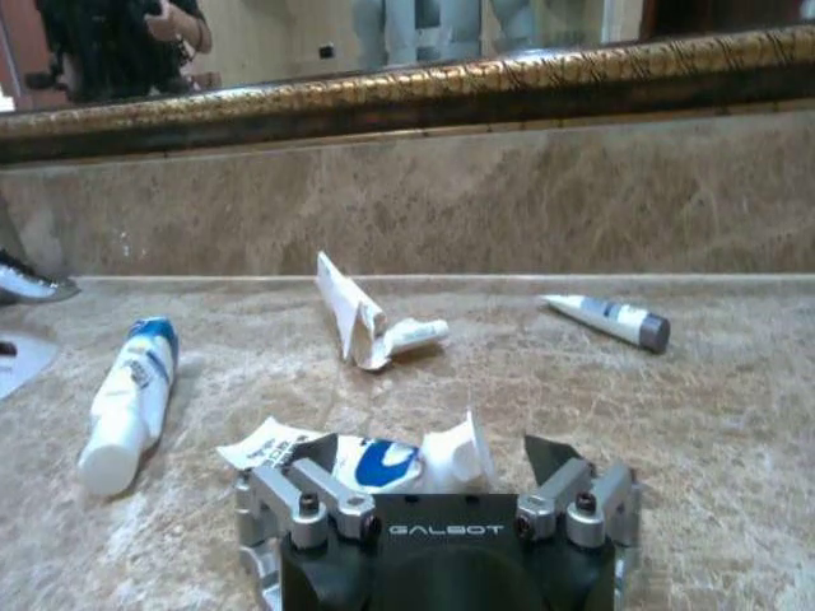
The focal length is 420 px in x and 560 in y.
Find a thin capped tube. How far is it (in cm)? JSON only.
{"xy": [605, 317], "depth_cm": 34.8}
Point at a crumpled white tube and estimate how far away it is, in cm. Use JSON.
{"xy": [363, 317], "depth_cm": 33.0}
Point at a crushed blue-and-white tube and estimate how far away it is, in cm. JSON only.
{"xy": [389, 460], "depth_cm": 22.6}
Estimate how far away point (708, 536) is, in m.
0.186
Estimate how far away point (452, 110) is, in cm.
45.1
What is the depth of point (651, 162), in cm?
42.4
